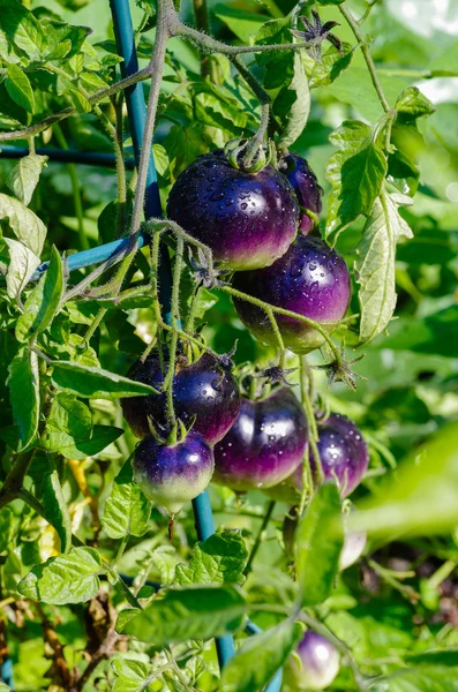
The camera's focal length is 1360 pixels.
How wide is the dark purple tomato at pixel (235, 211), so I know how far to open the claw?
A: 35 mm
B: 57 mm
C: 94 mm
B
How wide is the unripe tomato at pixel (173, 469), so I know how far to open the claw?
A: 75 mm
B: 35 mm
B
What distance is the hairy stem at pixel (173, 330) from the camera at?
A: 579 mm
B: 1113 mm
A
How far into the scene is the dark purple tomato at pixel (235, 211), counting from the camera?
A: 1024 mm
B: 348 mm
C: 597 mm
C
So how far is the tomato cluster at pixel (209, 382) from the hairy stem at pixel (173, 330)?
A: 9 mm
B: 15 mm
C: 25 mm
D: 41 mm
D
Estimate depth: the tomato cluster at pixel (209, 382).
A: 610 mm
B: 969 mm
A
